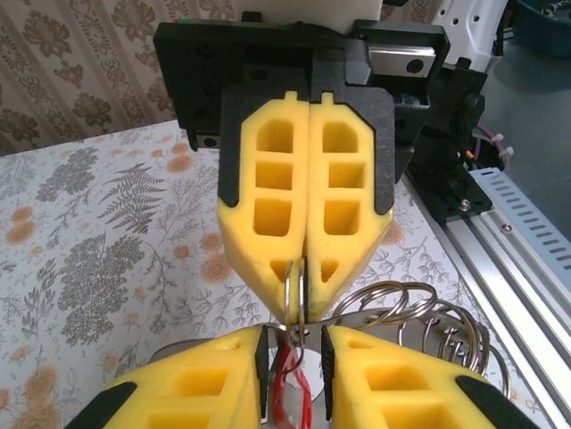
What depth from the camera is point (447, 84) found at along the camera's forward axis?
0.350 m

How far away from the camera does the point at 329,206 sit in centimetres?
10.0

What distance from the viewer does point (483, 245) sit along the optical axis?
0.386 m

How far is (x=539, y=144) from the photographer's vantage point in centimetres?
48.0

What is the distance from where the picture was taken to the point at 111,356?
34.9cm

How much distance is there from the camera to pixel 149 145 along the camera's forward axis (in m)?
0.591

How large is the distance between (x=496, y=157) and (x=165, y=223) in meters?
0.460

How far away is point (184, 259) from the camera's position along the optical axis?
42.0 cm

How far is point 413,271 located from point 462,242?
72 millimetres

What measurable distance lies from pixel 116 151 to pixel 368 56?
57.7cm

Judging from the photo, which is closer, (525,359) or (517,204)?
(525,359)

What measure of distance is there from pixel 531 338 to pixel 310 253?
325 millimetres

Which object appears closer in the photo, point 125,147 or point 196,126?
point 196,126

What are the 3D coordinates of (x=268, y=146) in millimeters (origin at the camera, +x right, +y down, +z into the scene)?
(-6, -21, 108)

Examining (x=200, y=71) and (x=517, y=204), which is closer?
(x=200, y=71)

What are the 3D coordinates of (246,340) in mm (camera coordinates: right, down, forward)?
(-10, 29, 81)

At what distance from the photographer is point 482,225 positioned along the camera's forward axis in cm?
40.0
